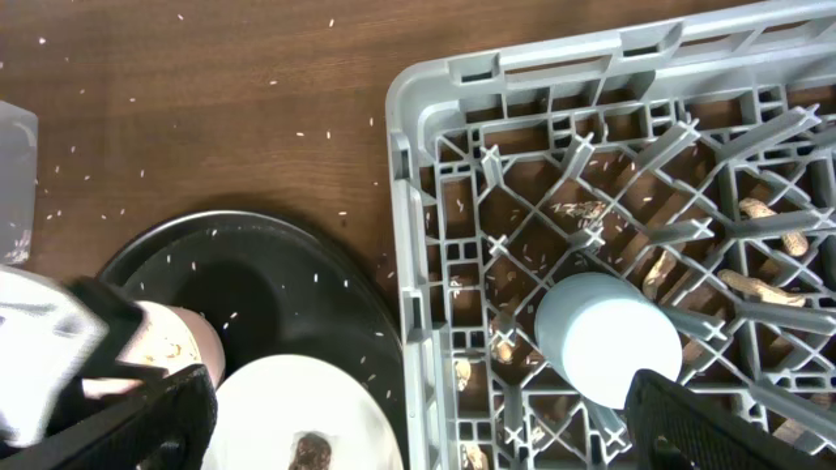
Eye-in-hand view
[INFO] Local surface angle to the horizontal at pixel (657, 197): 5 degrees
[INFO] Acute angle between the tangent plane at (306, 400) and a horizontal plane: 5 degrees
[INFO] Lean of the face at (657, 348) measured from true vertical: 88 degrees
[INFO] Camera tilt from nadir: 14 degrees
